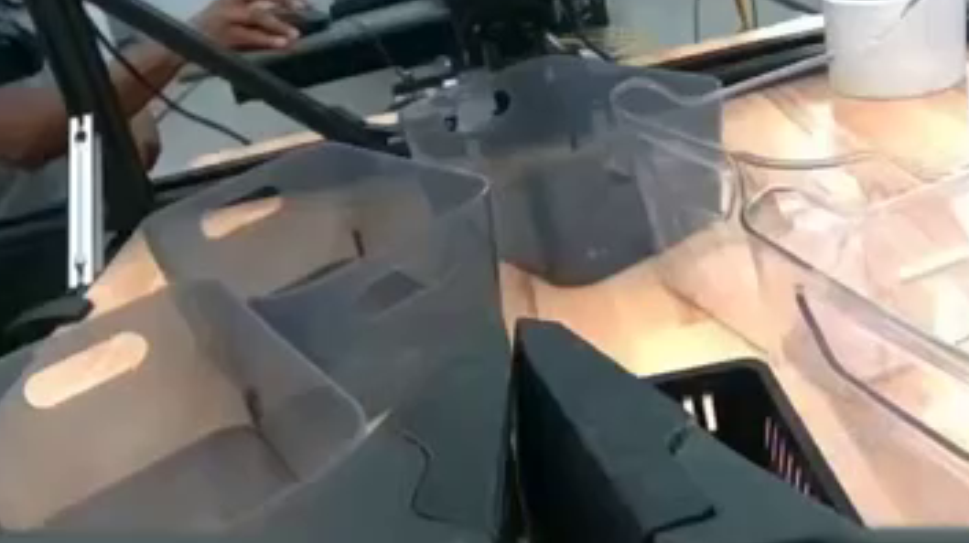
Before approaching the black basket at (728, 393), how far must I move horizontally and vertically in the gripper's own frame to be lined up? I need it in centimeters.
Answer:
right 9.1, then down 12.1
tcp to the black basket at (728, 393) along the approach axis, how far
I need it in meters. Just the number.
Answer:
0.172
